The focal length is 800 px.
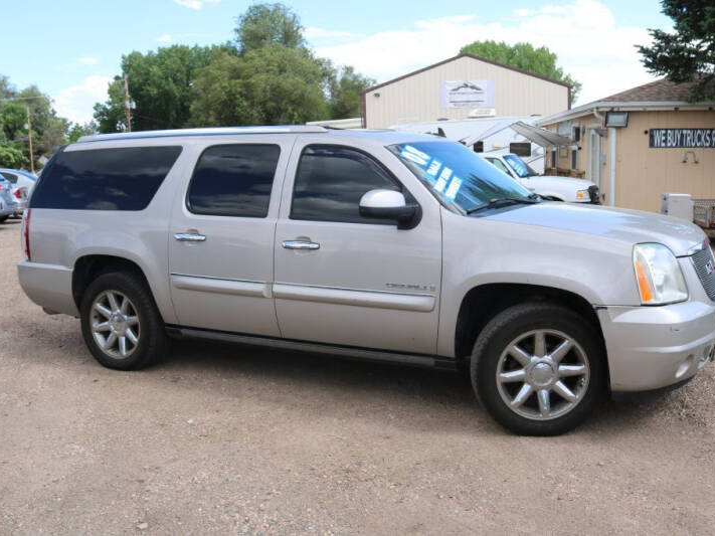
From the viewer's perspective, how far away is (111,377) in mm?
6087

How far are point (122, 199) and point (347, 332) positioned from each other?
2.18 metres

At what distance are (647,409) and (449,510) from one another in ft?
6.21

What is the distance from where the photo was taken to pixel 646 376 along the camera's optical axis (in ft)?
14.1

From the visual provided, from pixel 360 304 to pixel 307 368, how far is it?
54.7 inches

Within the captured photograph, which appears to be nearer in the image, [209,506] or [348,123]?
[209,506]

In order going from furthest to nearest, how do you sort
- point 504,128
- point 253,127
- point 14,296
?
point 504,128, point 14,296, point 253,127

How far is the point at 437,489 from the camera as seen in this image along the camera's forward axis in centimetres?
393

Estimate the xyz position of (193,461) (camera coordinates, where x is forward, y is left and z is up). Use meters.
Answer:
(4.37, 0.89, -1.05)

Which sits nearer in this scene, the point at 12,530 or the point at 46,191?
the point at 12,530

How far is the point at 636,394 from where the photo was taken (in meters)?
4.41

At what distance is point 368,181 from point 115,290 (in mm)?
2262

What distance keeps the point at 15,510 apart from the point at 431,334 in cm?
242

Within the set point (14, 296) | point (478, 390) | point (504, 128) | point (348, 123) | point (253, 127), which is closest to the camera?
point (478, 390)

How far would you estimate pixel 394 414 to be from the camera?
5.05 m

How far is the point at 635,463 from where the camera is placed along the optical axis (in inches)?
165

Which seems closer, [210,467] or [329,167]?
[210,467]

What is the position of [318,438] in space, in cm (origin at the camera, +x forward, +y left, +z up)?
(467, 23, -100)

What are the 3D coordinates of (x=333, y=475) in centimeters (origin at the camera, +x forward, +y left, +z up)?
(414, 12, -107)

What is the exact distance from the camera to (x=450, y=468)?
13.8 ft

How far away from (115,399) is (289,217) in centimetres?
176

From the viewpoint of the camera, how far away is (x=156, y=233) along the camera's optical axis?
5805mm

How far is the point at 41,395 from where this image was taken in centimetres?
570
